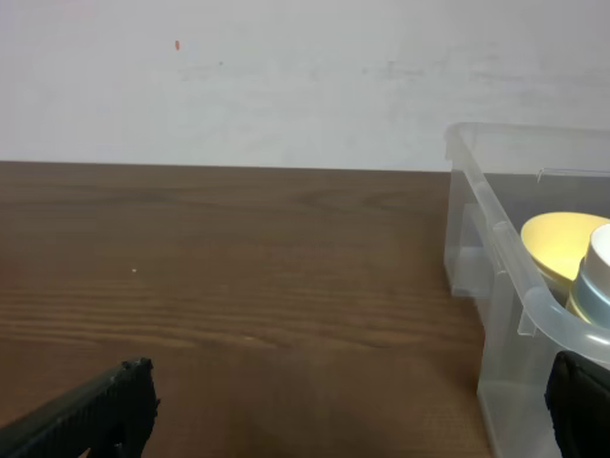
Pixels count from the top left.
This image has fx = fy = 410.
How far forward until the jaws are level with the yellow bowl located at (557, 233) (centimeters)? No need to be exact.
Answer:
26
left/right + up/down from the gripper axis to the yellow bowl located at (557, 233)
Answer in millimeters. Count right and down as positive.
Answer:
(+191, +92)
